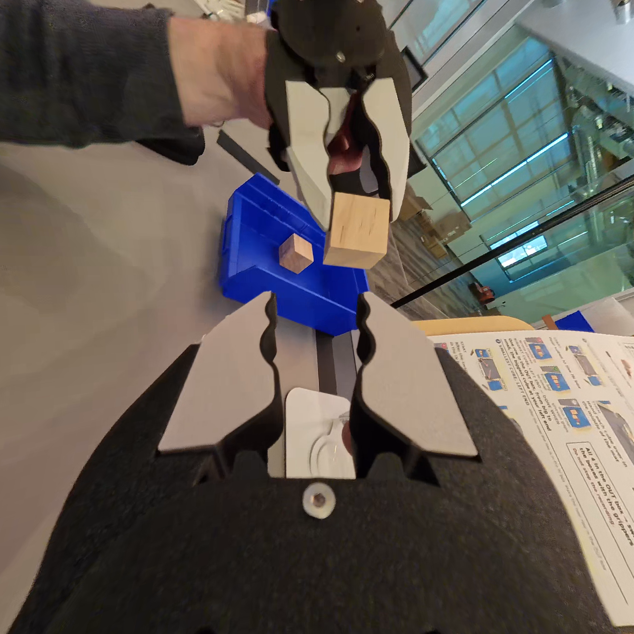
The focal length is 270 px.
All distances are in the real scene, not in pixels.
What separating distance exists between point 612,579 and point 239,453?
1.290 feet

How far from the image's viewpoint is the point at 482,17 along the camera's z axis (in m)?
3.656

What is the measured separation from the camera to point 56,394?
0.793ft

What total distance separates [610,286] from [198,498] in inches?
218.94

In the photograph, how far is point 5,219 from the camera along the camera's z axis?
27.0 cm

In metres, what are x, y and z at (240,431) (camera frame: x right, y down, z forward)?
(-0.018, 0.028, 0.064)

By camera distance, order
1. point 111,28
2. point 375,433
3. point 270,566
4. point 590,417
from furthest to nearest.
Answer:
point 590,417, point 111,28, point 375,433, point 270,566

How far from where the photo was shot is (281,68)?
0.552 feet

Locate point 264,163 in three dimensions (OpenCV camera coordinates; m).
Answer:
(-0.155, -0.451, 0.782)

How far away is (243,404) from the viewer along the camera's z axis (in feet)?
0.233

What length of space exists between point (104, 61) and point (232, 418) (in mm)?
305

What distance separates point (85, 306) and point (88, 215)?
127 millimetres

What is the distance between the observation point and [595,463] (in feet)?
0.949

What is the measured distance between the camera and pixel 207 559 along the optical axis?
0.042m

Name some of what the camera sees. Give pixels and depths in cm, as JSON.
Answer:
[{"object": "grey table", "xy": [86, 257], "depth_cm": 30.7}]

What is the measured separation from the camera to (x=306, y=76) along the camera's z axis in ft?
0.585

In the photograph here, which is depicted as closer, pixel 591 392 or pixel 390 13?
pixel 591 392

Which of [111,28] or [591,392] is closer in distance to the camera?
[111,28]
